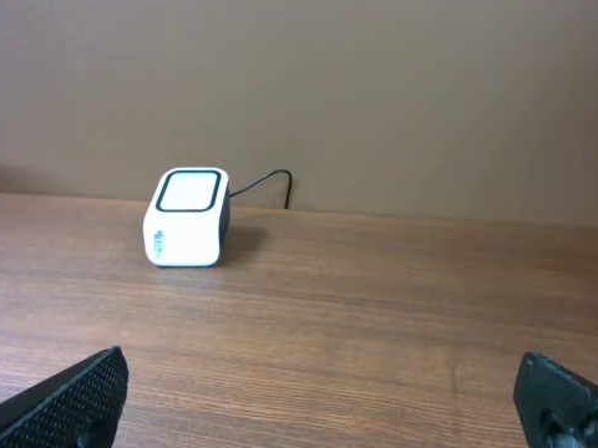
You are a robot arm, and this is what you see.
Input: What's the range from the camera to the spot at pixel column 258, row 173? A rough figure will do.
Output: That's 64 centimetres.
Input: Tell me the distance between the spot at pixel column 258, row 173 and the spot at pixel column 222, row 69. A rough figure will do.
Output: 16 centimetres
Input: Compute the norm of the vector from the spot at pixel column 194, row 174 to the spot at pixel column 280, row 66. A rough figure will do.
Output: Just about 19 centimetres.
Input: depth of the spot at pixel column 222, row 69
A rough figure will do.
Output: The spot at pixel column 222, row 69 sits about 58 centimetres away.
Input: From the spot at pixel column 335, row 181, how far is the spot at pixel column 346, row 347? A rough figure will do.
Output: Around 31 centimetres, point to point.
Input: farther from camera: the spot at pixel column 16, row 361 or the spot at pixel column 194, row 174?
Output: The more distant is the spot at pixel column 194, row 174.
